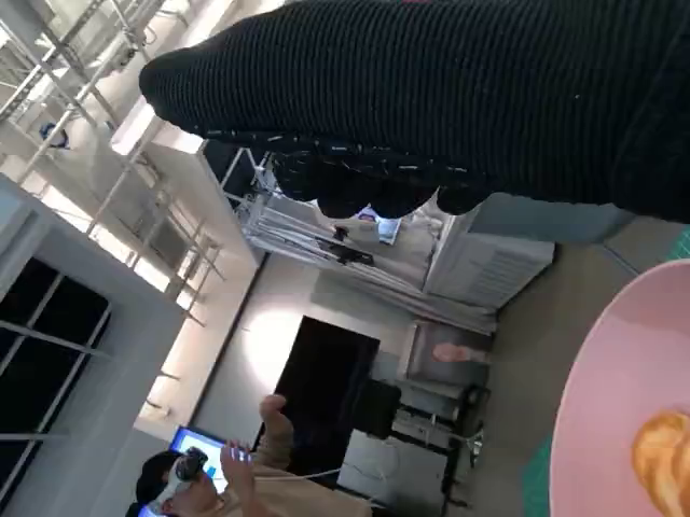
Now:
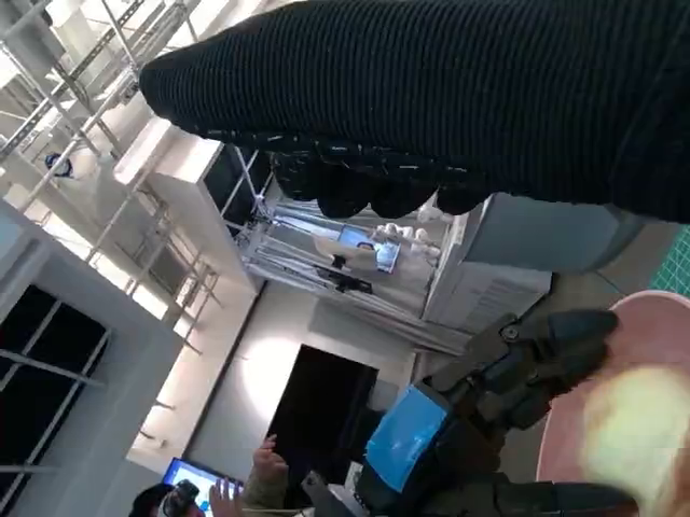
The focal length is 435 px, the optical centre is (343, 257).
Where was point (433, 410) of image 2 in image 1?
moved
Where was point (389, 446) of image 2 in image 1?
moved
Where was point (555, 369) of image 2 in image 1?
moved
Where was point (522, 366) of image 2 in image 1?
moved
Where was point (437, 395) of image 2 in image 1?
moved
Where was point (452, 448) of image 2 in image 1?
moved
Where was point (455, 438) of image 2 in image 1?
moved
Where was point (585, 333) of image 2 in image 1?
moved
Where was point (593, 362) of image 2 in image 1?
moved
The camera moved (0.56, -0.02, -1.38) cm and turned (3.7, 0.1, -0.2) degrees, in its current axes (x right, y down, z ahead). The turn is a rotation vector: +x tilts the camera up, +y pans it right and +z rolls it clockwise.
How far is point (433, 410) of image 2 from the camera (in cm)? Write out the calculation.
Same point in image 1: it moved, so can't triangulate
Estimated depth ≈ 17.7 cm
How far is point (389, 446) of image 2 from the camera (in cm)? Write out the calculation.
Same point in image 1: it moved, so can't triangulate
Estimated depth ≈ 17.6 cm
